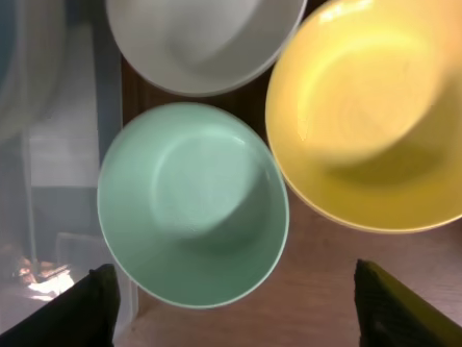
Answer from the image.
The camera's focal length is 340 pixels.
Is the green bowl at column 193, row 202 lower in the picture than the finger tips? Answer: No
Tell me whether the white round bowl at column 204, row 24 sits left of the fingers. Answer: Yes
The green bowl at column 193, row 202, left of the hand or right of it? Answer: Left
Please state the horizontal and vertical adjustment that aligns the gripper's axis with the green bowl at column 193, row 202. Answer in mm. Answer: Left 26 millimeters / down 59 millimeters
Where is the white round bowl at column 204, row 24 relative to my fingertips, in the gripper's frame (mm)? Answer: Left 18 millimeters / up 58 millimeters / forward 179 millimeters
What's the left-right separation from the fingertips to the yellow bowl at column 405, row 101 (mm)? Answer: Right 105 millimeters
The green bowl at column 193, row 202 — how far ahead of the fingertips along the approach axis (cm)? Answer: About 13.7 centimeters
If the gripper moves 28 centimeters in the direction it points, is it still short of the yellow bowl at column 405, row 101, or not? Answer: No
